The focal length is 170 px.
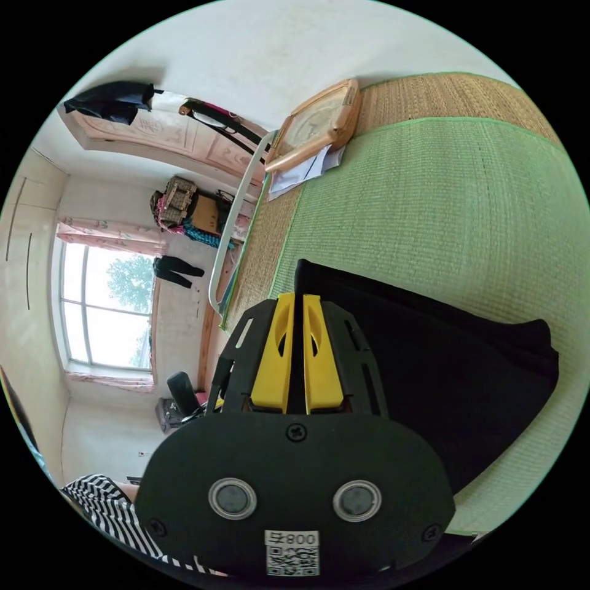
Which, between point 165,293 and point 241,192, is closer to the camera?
point 241,192

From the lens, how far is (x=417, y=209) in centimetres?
29.9

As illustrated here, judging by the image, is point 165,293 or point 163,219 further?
point 165,293

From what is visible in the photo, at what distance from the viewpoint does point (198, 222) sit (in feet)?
7.68

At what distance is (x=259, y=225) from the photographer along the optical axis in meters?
0.83

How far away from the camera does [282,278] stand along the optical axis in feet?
2.02

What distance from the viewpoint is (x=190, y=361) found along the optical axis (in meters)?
3.77

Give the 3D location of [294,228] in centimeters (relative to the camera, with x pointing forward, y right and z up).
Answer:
(61.5, -1.6, 26.5)

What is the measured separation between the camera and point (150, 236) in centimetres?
245.3

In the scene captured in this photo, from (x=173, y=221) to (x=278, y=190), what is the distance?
218.9 cm

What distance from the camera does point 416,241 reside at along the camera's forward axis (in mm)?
301

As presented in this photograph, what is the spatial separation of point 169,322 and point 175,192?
2.75m

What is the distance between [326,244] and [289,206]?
310 millimetres

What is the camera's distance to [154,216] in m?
2.10

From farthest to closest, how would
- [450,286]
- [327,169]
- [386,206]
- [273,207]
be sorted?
[273,207] > [327,169] > [386,206] > [450,286]

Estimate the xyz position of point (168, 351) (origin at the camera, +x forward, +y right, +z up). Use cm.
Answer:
(335.2, -312.4, -122.6)

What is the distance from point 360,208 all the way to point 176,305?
405.8cm

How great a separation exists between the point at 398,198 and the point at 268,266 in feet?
1.73

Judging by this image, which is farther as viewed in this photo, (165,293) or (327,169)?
(165,293)

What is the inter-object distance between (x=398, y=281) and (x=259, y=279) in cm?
57.0

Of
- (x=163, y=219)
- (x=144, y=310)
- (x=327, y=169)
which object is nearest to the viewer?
(x=327, y=169)

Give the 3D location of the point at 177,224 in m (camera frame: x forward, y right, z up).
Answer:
(2.064, -1.816, 1.121)

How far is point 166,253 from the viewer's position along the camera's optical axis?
9.164ft
